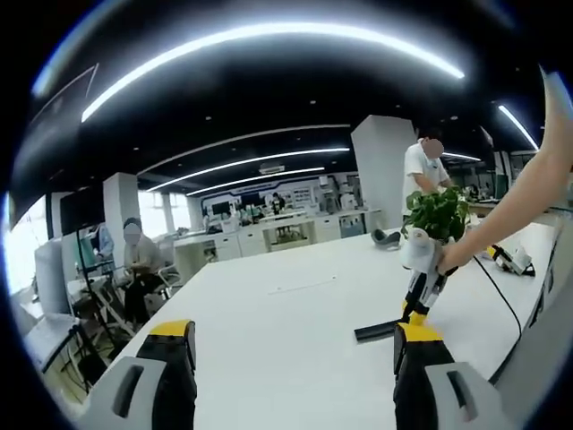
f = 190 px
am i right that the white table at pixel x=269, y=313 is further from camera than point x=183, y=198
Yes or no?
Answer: No
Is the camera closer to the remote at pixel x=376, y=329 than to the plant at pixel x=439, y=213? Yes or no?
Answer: Yes
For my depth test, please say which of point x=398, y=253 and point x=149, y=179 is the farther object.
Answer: point x=149, y=179
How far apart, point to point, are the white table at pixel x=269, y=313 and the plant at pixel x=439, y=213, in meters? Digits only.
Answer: 0.75
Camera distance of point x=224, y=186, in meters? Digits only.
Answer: 4.93
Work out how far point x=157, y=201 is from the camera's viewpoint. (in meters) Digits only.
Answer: 4.17
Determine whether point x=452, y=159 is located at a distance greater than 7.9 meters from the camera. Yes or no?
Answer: No
